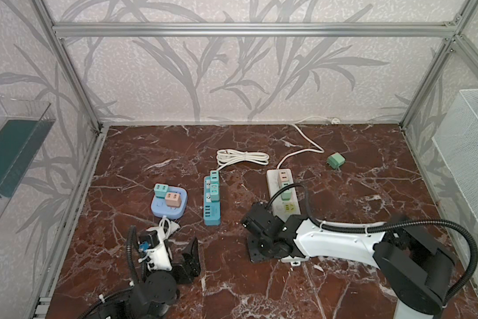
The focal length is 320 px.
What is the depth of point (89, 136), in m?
1.261
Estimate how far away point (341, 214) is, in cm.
100.6
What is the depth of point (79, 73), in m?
1.093
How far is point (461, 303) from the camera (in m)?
0.837
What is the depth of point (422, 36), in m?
1.018
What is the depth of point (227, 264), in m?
0.905
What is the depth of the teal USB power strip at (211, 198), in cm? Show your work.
Edge pixels: (211, 170), (211, 225)
Real span ≈ 16.4 cm
Span in pixels = 225 - 170 = 55 px
Distance = focal length · real span / span in pixels = 320 · 16.4 / 55 = 95.4 cm
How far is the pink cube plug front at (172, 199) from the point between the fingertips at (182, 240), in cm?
18.9
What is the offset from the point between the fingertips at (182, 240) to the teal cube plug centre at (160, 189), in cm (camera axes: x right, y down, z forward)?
-9.8, -10.0, 18.9
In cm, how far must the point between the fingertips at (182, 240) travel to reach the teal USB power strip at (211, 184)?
23.9
